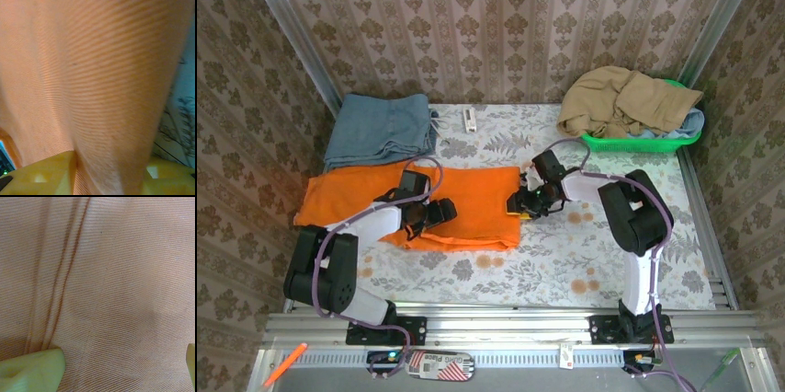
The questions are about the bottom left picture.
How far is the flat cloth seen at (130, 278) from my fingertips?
48 mm
